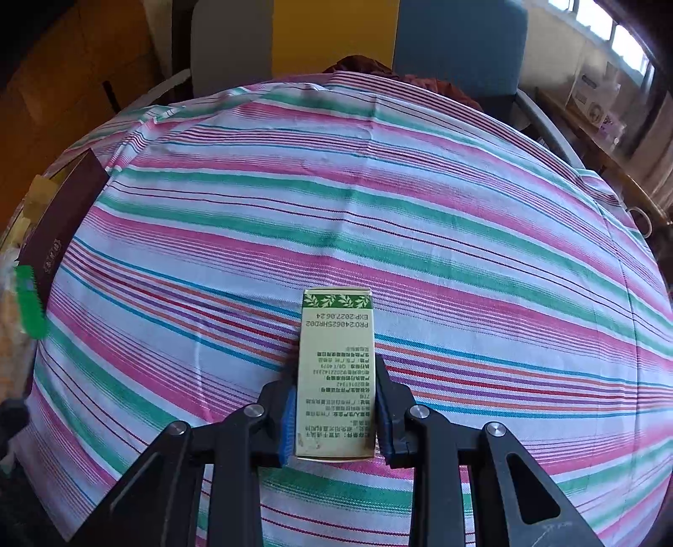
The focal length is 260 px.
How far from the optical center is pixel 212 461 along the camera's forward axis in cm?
6.4

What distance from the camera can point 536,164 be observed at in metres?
0.218

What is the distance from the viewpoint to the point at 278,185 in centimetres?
18.3

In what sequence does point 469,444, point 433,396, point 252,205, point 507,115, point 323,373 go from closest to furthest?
point 469,444, point 323,373, point 433,396, point 252,205, point 507,115

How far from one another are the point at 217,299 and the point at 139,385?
0.075 meters

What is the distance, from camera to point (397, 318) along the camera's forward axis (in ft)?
0.453

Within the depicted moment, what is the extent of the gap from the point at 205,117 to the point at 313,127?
15.2 cm

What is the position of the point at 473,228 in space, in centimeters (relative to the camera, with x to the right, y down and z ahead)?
(10.2, -4.9, 16.7)

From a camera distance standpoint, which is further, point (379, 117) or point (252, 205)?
point (379, 117)

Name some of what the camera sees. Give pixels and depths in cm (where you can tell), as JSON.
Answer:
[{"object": "small carton", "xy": [336, 370], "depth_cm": 9.7}, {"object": "box wall", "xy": [58, 227]}]

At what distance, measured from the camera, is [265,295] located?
5.63 inches

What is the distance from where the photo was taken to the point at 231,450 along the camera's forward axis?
0.059 metres

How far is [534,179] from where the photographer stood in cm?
20.4

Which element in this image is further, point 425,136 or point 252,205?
point 425,136

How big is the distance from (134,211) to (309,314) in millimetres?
204

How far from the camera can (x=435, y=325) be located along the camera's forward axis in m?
0.136

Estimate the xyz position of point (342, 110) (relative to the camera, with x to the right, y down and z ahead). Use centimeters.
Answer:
(0.8, -19.9, 22.8)

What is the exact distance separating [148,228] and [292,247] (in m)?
0.128
